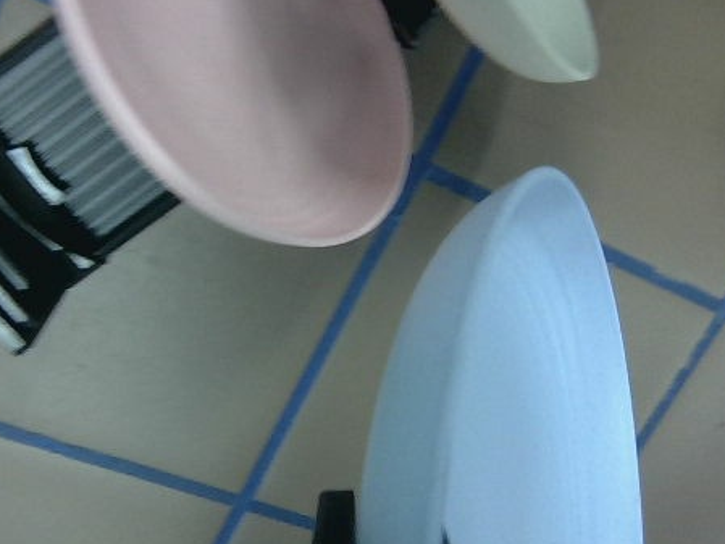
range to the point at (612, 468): 0.256 metres
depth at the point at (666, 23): 0.440 metres
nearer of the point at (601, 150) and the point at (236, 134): The point at (236, 134)
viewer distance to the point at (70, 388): 0.423 metres
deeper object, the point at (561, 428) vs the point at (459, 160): The point at (459, 160)
